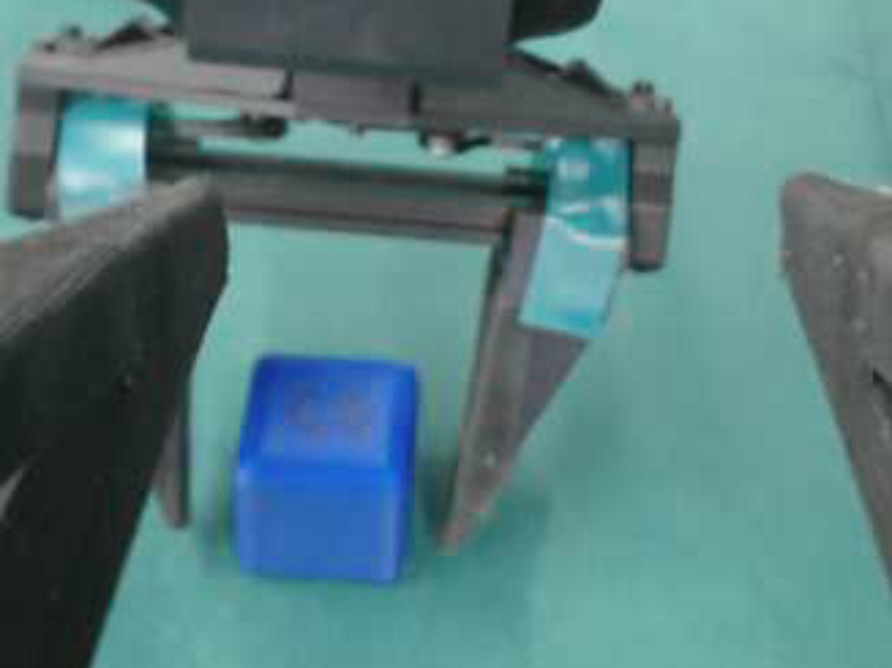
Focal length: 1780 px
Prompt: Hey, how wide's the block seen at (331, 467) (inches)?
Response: 1.5 inches or so.

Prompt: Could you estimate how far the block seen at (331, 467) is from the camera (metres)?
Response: Roughly 0.388 metres.

